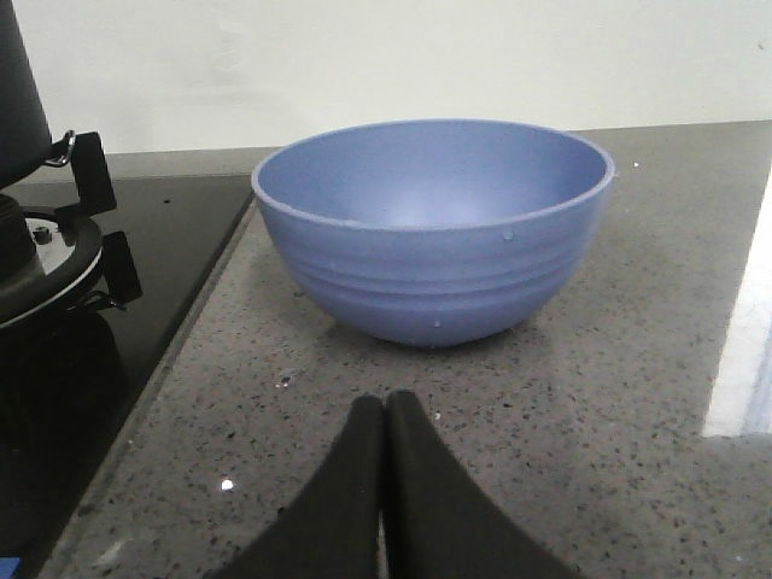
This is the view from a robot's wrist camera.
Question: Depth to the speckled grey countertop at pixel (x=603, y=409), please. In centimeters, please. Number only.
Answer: 21.8

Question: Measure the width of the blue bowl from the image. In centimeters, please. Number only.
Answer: 12.0

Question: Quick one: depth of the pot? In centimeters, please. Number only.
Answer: 28.3

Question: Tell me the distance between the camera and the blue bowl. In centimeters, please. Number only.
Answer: 18.6

